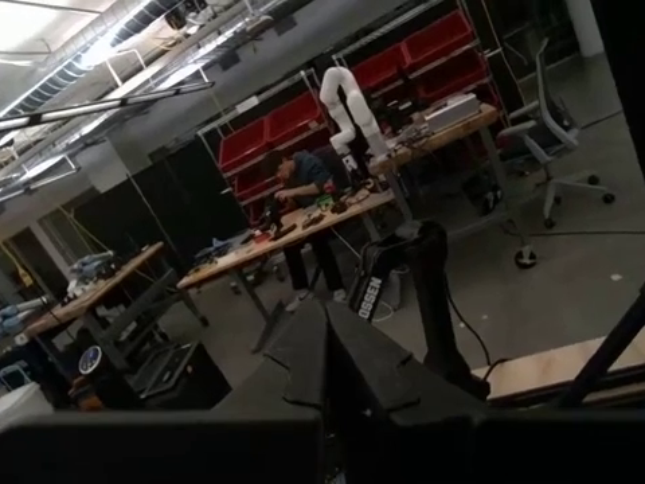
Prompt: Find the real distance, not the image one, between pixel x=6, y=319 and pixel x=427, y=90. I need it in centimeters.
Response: Roughly 396.3 centimeters.

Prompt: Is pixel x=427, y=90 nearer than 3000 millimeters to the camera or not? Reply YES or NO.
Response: NO.

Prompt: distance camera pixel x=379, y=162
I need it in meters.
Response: Roughly 2.577 meters.

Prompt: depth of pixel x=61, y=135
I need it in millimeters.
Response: Roughly 5033 millimeters.

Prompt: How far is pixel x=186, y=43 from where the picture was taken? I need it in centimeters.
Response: Roughly 463.1 centimeters.

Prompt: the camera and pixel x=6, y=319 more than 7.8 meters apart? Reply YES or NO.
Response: NO.

